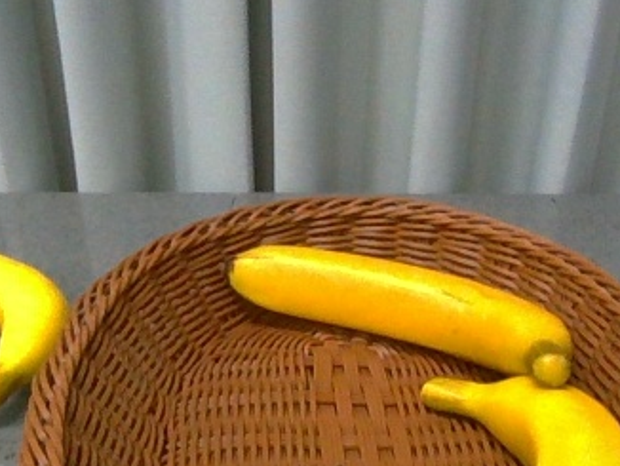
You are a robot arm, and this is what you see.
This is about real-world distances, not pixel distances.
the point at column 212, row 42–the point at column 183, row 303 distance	29.1 cm.
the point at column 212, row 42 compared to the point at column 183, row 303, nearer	The point at column 183, row 303.
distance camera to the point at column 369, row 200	45.2 cm.
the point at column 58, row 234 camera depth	58.0 cm.
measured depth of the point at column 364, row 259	41.5 cm.
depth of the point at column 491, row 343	35.8 cm.
